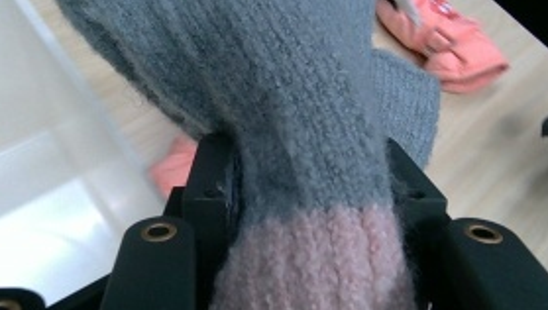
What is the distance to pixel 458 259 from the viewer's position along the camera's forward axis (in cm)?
6.6

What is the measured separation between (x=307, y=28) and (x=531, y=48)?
1.825 ft

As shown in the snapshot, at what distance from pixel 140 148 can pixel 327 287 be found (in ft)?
0.95

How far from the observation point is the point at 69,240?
28.8 cm

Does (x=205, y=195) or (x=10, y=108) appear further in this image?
(x=10, y=108)

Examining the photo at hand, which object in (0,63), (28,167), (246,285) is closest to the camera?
(246,285)

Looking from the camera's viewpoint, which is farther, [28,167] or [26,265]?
[28,167]

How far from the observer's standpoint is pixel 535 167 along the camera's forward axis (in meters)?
0.45

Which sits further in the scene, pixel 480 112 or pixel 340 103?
pixel 480 112

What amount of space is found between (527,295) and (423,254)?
0.86 inches

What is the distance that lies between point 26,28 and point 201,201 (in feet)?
0.60

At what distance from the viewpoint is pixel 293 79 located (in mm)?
85

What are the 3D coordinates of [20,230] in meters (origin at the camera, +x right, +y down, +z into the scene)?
(-0.171, 0.051, 0.281)

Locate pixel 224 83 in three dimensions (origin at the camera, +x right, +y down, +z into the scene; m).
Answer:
(-0.011, -0.015, 0.090)

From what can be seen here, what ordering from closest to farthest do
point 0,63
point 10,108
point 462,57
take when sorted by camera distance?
point 0,63 < point 10,108 < point 462,57

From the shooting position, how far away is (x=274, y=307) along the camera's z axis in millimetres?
71

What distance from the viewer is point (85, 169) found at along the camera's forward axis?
1.010 feet

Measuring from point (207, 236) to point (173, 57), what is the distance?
0.04m

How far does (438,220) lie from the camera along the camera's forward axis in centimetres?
7.9

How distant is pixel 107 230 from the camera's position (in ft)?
0.98

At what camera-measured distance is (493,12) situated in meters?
0.55

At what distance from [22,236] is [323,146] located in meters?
0.27

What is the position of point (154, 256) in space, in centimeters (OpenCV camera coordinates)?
(-1.8, 1.5, 6.5)
